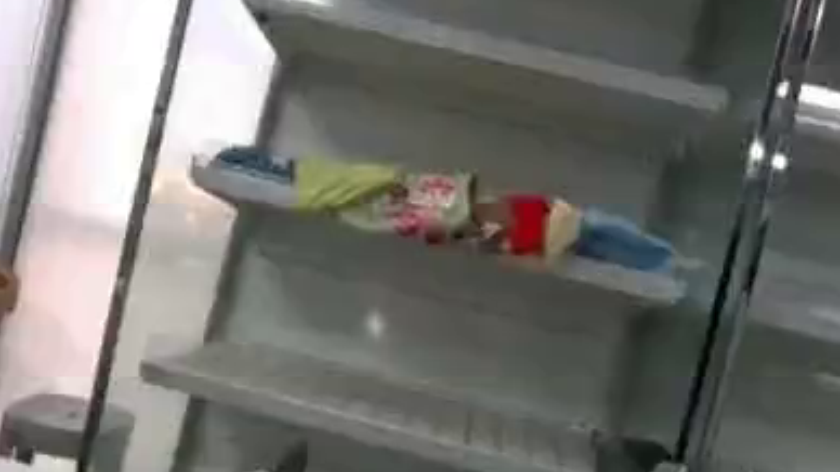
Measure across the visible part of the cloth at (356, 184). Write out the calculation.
True size ~ 17.6 cm
Opposite edges: (295, 184), (395, 184)
Apparent size = 395 - 295 = 100 px
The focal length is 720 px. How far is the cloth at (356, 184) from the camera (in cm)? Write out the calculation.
Distance = focal length * true size / apparent size = 720 * 17.6 / 100 = 126.7 cm
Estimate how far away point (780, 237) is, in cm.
126.1
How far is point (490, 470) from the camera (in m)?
1.231
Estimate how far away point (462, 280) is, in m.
1.587
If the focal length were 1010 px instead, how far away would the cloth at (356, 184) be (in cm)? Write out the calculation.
Distance = focal length * true size / apparent size = 1010 * 17.6 / 100 = 177.8 cm
